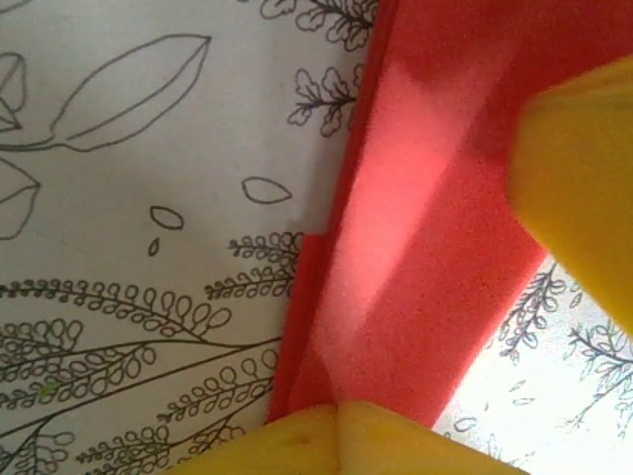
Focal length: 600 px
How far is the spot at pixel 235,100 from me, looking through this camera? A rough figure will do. 73 millimeters.
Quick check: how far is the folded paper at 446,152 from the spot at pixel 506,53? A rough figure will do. 17 millimeters.
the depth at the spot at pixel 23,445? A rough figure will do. 74 millimeters.
